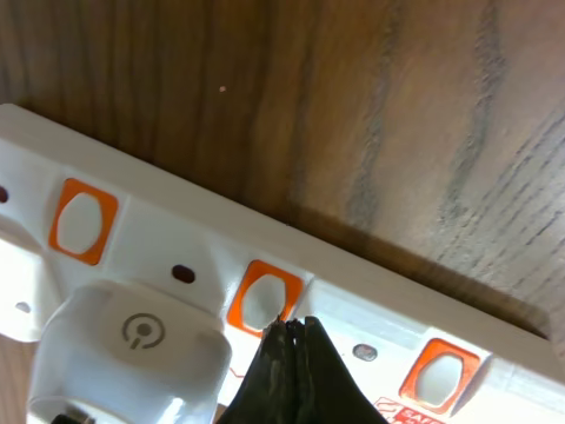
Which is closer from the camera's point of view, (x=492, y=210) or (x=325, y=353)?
(x=325, y=353)

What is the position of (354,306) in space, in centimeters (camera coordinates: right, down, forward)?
(2.0, 2.6, 10.4)

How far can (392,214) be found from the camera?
0.109 meters

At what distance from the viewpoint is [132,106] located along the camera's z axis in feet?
0.352

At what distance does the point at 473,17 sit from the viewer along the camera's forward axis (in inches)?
3.17

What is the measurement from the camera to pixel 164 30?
95mm

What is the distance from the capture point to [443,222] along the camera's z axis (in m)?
0.107

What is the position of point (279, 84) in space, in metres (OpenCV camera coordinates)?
(-0.001, -0.032, 0.096)

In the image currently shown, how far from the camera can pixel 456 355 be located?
10.6cm

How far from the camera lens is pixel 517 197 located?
0.324 ft

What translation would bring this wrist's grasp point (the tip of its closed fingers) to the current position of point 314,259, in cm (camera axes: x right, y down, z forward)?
(0.9, -2.1, 1.3)

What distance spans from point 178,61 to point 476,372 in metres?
0.117

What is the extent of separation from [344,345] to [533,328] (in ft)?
0.208

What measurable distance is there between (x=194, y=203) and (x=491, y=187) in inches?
3.13

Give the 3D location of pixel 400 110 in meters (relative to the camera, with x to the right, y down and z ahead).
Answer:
(0.029, -0.025, 0.094)

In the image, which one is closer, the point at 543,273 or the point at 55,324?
the point at 55,324

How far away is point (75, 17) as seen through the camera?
0.097 metres

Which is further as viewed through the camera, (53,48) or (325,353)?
(53,48)

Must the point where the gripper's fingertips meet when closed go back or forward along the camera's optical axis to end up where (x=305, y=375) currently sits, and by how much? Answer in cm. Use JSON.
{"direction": "back", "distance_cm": 2.5}

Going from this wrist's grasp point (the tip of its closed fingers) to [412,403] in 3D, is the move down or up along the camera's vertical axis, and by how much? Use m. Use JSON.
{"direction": "down", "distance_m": 0.022}

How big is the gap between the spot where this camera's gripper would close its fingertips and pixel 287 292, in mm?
16

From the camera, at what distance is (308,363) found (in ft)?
0.239

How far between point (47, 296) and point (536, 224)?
141 millimetres

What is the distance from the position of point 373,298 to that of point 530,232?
0.151ft

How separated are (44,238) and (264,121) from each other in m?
0.068
